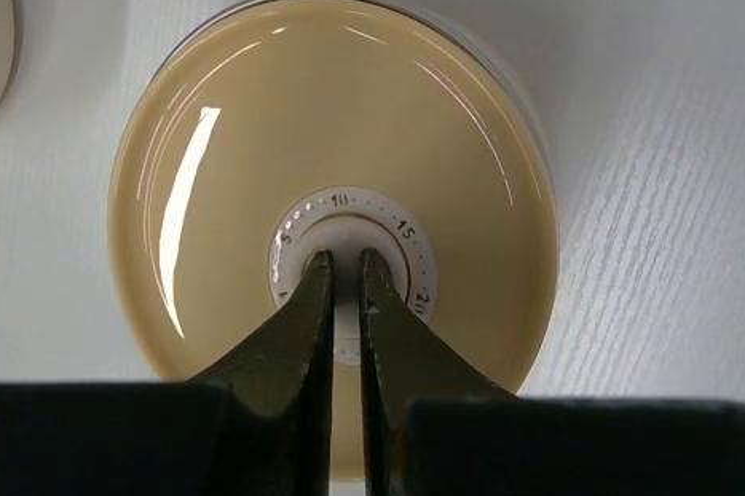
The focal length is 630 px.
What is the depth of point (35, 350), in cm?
28.1
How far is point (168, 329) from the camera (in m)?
0.164
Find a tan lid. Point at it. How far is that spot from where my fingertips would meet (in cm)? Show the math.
Where the fingertips would meet: at (348, 262), depth ≈ 14.9 cm
Tan lid: at (302, 96), depth ≈ 14.4 cm
Forward = object depth − fingertip depth = 14.4 − 14.9 = -0.5 cm
Right of the fingertips ≈ -1.0 cm
Down from the fingertips ≈ -3.9 cm
Straight-line distance = √(forward² + right² + down²) = √((-0.5)² + (-1.0)² + (-3.9)²) = 4.1 cm
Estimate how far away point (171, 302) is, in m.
0.163
